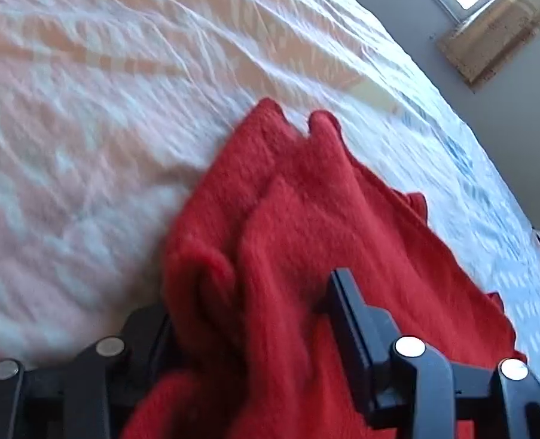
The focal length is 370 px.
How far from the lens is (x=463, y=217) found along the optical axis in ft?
1.341

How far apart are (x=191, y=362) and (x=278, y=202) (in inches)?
2.84

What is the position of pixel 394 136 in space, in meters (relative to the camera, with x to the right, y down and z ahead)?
(0.136, -0.088, 0.376)

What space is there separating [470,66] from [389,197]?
71.24 inches

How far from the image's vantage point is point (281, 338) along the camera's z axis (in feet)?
0.317

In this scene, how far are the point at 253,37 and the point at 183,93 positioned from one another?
107mm

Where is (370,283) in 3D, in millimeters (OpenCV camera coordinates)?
(42, 27, 149)

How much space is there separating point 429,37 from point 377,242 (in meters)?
1.941

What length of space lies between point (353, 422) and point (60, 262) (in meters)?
0.101

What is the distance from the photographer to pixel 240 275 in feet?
0.348

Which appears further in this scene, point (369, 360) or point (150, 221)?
point (150, 221)

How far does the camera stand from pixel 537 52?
142.2 cm

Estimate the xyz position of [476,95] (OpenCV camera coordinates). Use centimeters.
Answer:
(113.3, -64.6, 168.3)

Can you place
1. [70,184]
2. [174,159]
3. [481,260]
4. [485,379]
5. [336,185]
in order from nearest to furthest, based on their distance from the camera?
[485,379] < [70,184] < [174,159] < [336,185] < [481,260]

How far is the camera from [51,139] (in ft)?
0.326

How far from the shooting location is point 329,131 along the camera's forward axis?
0.194 meters

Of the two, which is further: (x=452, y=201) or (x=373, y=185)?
(x=452, y=201)

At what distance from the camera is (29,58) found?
0.333 ft

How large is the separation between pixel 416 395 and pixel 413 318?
11.1 centimetres

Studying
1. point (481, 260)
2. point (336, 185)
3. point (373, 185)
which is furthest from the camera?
point (481, 260)

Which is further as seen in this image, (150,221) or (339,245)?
(339,245)

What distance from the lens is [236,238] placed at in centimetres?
12.3

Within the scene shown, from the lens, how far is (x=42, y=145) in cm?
9.6
